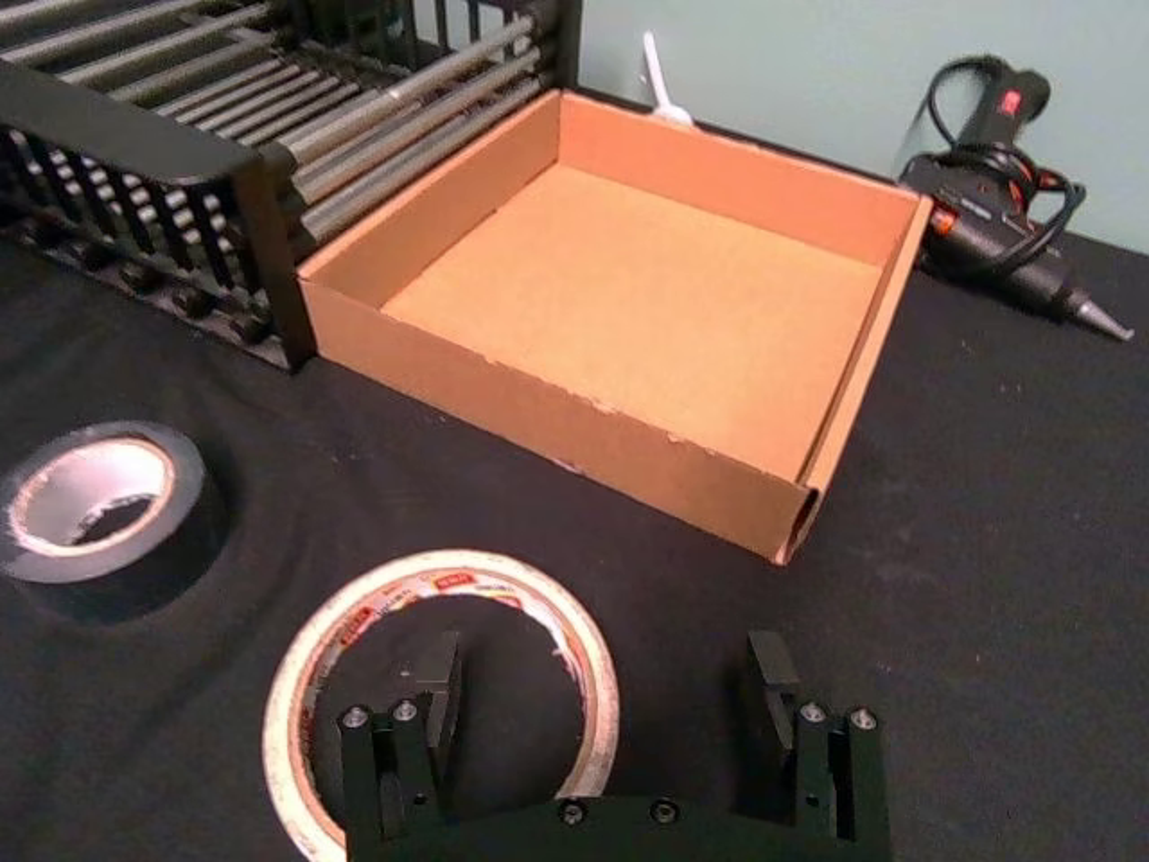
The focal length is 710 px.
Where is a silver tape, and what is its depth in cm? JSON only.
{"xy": [128, 571], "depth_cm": 19.3}
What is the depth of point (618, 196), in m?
0.381
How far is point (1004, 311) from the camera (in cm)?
33.0
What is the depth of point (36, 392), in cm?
26.3
